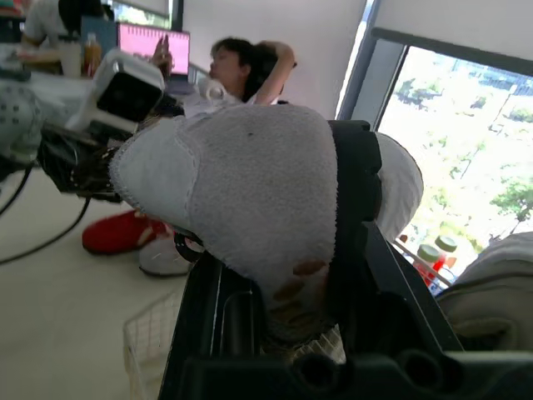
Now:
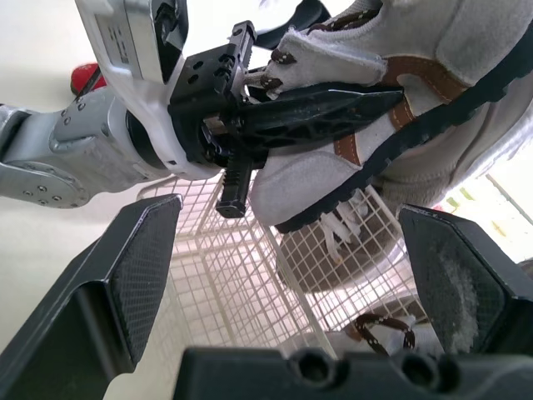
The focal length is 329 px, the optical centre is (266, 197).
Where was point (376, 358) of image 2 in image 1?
on the gripper
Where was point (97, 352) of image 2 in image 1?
on the gripper
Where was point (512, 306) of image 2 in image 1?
on the gripper
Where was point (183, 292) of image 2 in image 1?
out of view
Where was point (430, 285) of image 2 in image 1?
on the gripper
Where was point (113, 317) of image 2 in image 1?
on the gripper
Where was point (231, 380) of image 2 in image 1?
on the gripper
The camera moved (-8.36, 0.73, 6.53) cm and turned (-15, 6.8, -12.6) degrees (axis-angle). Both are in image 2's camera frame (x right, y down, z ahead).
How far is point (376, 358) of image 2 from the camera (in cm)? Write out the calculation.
In image 1: it moves with the camera, so can't triangulate
Estimated depth ≈ 5.0 cm
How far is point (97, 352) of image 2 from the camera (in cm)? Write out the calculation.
In image 1: it moves with the camera, so can't triangulate
Estimated depth ≈ 6.3 cm
